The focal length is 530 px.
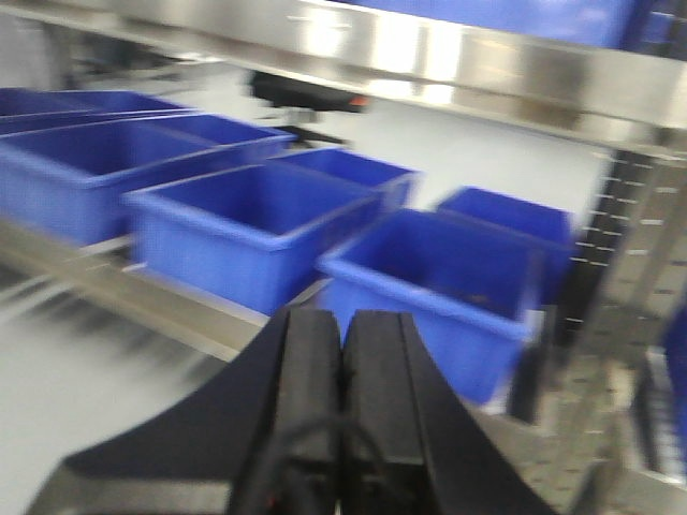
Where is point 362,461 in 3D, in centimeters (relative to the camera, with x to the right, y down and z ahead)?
(0.4, 3.4, 7.8)

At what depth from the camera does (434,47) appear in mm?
649

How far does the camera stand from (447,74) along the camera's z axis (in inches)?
26.19

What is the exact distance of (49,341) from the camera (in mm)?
1459

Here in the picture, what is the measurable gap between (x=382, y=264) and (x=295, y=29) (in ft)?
2.338

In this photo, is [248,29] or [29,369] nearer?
[248,29]

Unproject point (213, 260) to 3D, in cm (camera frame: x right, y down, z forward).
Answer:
(-23.3, 5.3, 103.5)

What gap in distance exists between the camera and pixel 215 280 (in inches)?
41.31

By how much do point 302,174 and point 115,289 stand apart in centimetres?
53.5

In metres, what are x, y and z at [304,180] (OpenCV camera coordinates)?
(-0.074, -0.139, 1.404)

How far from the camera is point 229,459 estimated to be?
0.065 meters

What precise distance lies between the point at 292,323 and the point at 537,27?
614 mm

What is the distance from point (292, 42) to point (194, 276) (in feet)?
1.785

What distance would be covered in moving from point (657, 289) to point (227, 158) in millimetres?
1084

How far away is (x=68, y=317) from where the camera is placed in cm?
156.3

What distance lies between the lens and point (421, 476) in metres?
0.072

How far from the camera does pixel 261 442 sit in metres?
0.073

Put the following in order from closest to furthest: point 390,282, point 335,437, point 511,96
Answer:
point 335,437 < point 511,96 < point 390,282

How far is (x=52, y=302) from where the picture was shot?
1625 millimetres

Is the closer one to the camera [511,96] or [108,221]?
[511,96]

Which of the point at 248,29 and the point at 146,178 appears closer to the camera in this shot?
the point at 248,29

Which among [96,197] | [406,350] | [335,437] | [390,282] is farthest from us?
[96,197]
